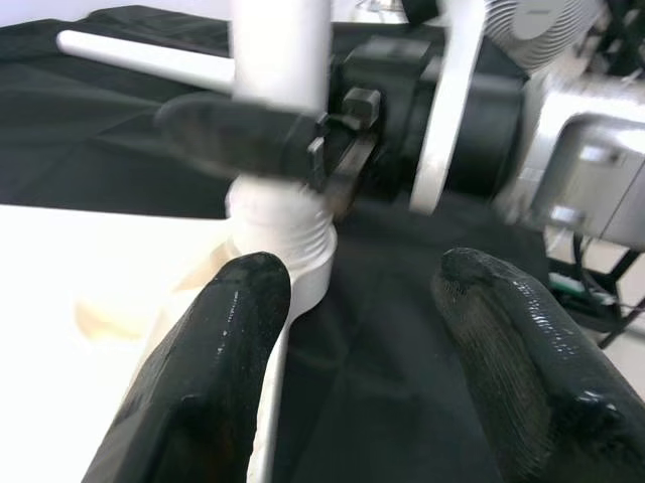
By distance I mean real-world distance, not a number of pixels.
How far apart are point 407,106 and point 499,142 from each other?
3.3cm

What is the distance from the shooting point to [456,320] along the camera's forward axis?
0.286 ft

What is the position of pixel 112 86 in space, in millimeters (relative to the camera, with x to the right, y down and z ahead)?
(-225, -164, 430)

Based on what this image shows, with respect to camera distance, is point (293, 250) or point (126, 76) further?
point (126, 76)

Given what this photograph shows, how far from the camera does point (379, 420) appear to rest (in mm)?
183

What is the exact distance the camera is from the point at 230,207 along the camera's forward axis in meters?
0.199

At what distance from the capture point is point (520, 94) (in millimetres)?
137

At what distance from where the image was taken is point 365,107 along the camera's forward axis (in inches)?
5.34

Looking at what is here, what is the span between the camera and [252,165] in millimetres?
135

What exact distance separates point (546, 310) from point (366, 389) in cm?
14.0

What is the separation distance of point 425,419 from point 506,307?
13.3cm

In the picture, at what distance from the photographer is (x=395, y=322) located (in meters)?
0.220

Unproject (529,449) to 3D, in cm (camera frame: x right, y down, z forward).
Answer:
(3.1, 3.2, 6.1)

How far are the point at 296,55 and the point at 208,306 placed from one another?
0.103 metres

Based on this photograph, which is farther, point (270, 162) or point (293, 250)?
point (293, 250)

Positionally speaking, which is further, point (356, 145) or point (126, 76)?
point (126, 76)

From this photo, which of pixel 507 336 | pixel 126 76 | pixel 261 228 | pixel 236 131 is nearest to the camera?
pixel 507 336

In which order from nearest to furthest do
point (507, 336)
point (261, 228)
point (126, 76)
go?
1. point (507, 336)
2. point (261, 228)
3. point (126, 76)

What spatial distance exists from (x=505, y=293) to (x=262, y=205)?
12.1 centimetres

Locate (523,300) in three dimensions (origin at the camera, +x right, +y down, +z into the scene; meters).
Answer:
(0.034, 0.010, 0.069)

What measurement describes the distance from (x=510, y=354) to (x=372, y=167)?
9.4cm

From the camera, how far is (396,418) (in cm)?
18.3

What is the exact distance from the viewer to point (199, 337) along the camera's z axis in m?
0.063
